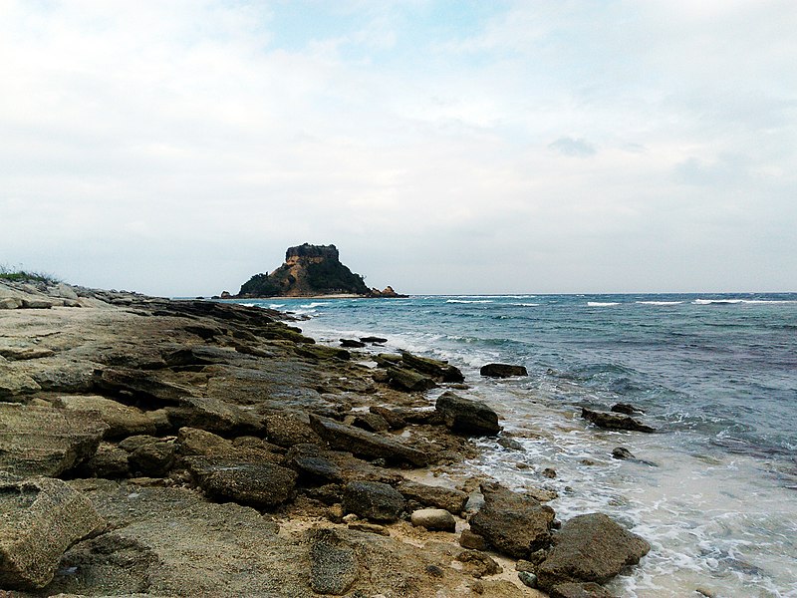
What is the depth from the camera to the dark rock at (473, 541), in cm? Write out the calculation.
Edges: (459, 536), (487, 547)
Real size across the view ~ 30.0 cm
Apparent size = sqrt((487 - 459)**2 + (547 - 536)**2) = 30 px
Focal length ~ 470 px
Distance from the camera = focal length * real size / apparent size = 470 * 30.0 / 30 = 470.0 cm
